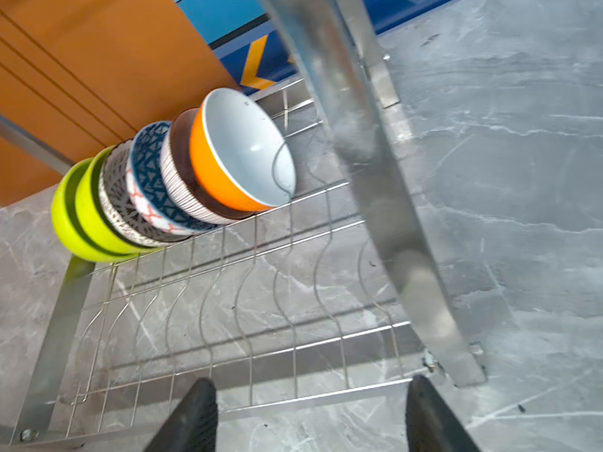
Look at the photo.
the surface at (413, 301)-the dish rack at (309, 27) closer to camera ... the dish rack at (309, 27)
the surface at (401, 53) distance from lens ... 17 inches
depth at the surface at (160, 195) ... 13 inches
nearer item, the surface at (143, 36) vs the surface at (592, 213) ... the surface at (592, 213)
the surface at (235, 28) or the surface at (137, 153) nearer camera ... the surface at (137, 153)
